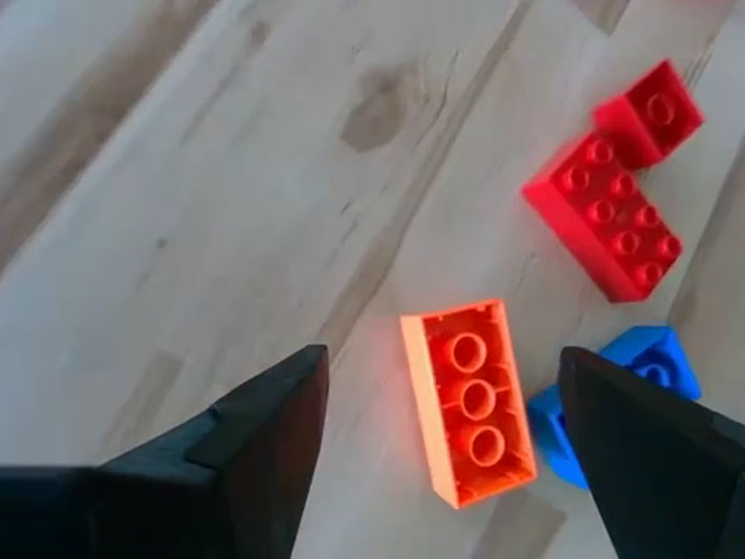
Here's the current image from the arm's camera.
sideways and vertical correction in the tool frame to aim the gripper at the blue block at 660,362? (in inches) right: 3.5 in, down: 1.6 in
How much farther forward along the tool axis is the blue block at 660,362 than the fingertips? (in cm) 7.8 cm
